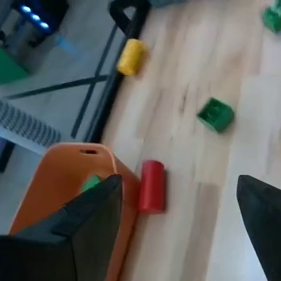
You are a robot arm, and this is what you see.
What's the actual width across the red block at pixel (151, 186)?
32 mm
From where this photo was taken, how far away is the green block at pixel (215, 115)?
308 mm
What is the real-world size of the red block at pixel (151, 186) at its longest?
65 mm
